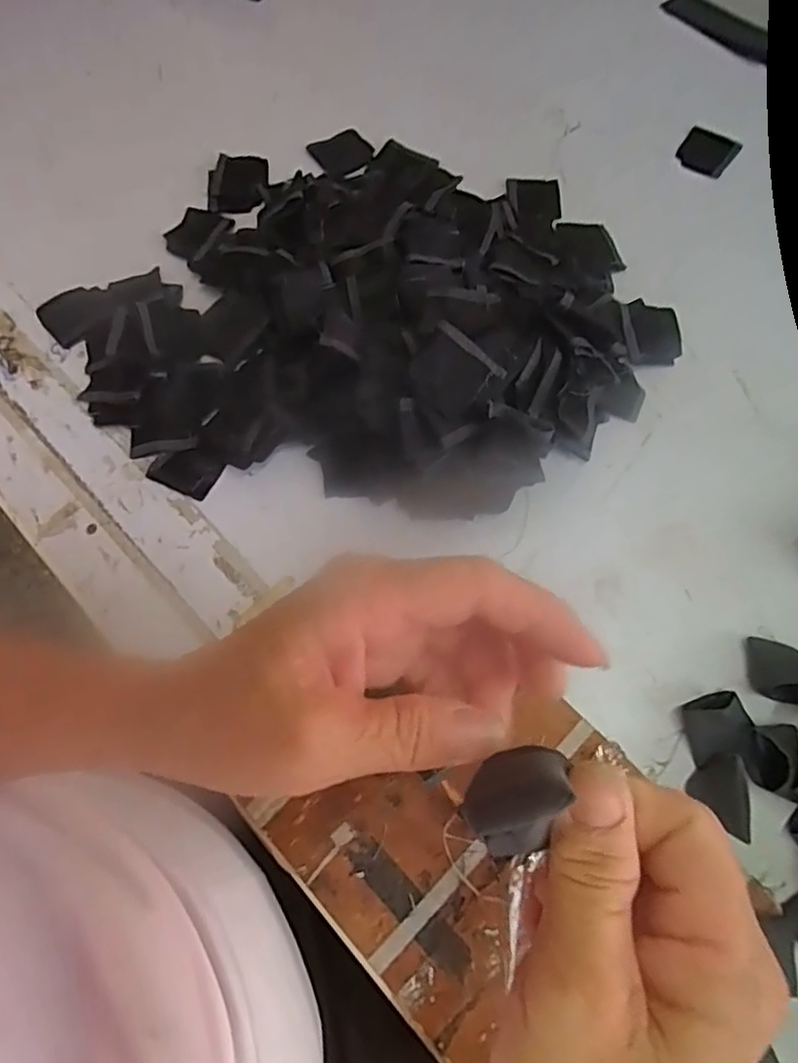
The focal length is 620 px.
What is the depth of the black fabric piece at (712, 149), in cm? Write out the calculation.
Opposite edges: (681, 142), (729, 165)
Real size ≈ 5.0 cm
Size in pixels = √((729 − 681)² + (165 − 142)²) = 53 px
Distance = focal length × real size ÷ size in pixels = 620 × 5.0 ÷ 53 = 58.5 cm
